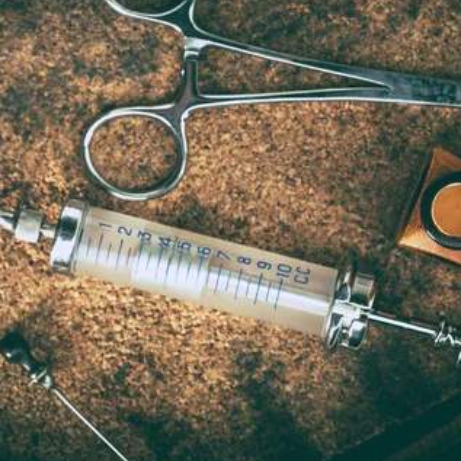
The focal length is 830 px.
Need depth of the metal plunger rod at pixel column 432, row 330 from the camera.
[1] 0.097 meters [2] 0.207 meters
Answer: 2
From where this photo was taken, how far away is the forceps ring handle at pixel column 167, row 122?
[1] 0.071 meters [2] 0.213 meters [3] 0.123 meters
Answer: 2
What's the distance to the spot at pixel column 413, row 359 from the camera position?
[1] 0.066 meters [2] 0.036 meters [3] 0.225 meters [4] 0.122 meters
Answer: 3
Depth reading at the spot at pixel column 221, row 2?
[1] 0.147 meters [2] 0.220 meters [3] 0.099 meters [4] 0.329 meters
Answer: 2
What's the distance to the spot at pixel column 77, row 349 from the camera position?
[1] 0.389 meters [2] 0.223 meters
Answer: 2
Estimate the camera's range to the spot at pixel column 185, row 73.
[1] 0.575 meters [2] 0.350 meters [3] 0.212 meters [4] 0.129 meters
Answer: 3
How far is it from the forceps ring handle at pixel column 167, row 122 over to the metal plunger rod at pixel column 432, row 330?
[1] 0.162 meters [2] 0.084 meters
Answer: 2
